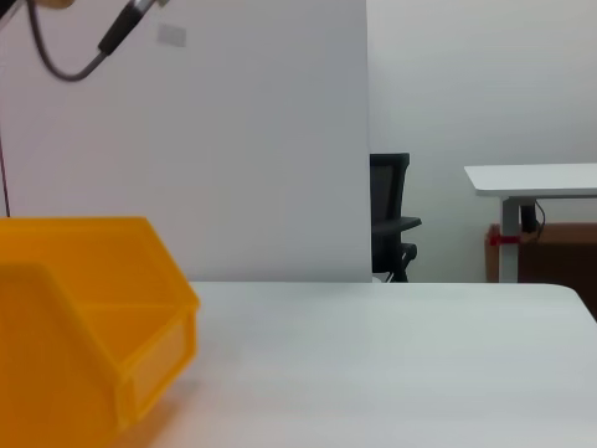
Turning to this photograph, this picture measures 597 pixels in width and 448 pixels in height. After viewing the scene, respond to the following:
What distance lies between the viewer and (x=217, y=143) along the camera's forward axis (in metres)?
0.820

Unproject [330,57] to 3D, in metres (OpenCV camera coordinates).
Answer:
(0.033, -0.172, 0.788)

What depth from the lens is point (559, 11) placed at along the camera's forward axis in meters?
2.580

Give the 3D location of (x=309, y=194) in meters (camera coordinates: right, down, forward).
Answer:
(0.012, -0.032, 0.817)

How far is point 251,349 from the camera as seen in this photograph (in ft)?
1.983

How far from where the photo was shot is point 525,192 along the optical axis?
196.1 centimetres

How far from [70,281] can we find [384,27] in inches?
91.56

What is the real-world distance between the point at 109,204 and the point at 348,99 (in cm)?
28.8

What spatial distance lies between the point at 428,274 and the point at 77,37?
7.081ft

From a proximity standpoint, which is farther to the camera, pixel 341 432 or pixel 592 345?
pixel 592 345

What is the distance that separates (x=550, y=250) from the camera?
7.917 feet

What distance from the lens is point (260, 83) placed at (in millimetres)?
802

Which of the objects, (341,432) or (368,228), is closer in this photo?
(341,432)

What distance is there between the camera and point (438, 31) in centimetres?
265.4

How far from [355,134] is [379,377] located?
334 mm

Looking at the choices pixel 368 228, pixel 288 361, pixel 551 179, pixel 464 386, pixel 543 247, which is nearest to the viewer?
pixel 464 386

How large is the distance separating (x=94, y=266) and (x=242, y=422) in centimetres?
14.9

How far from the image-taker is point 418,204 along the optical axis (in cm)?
277.5

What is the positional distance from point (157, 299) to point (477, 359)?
24.1 cm

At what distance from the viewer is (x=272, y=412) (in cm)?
48.4

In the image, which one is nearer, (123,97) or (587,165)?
(123,97)

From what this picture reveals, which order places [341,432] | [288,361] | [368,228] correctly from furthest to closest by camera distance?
[368,228] → [288,361] → [341,432]

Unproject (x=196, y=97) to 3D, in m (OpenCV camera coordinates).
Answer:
(-0.108, -0.135, 0.814)
